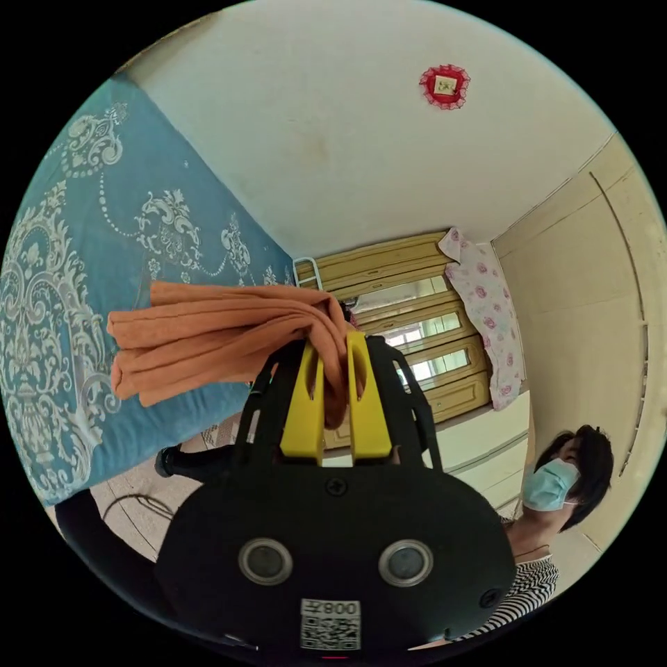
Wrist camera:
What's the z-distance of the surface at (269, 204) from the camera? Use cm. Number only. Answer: 102.6
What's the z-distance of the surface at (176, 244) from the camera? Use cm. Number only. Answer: 44.4
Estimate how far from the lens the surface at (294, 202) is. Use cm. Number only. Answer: 108.0
